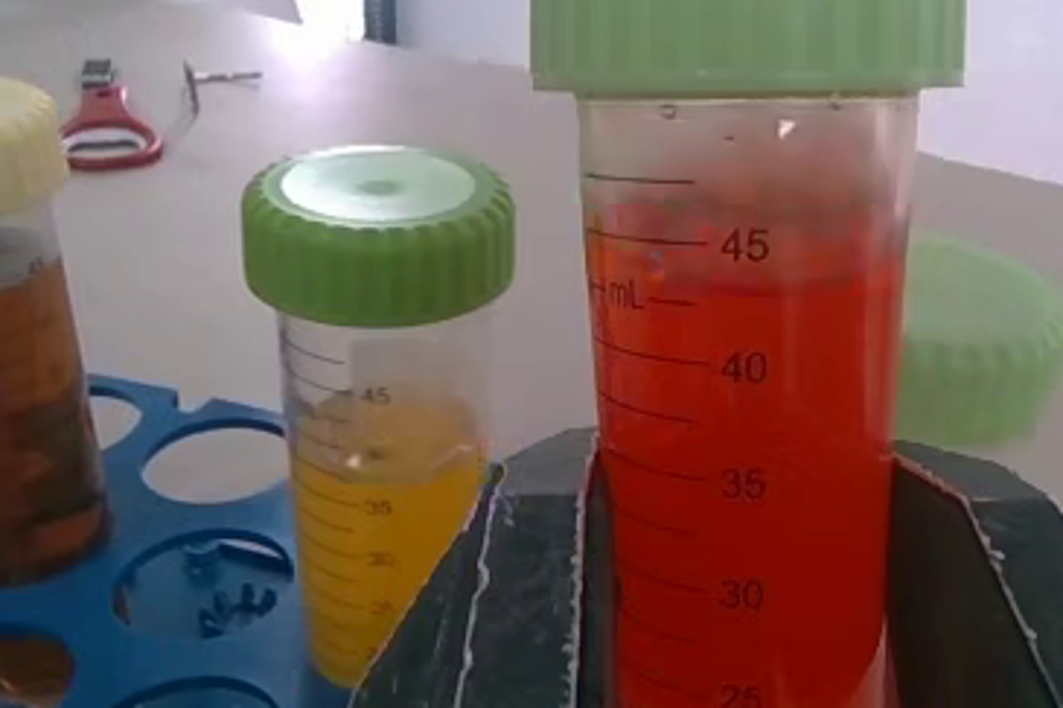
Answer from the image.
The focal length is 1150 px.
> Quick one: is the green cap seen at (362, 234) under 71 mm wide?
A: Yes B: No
A
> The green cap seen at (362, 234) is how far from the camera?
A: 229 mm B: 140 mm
B
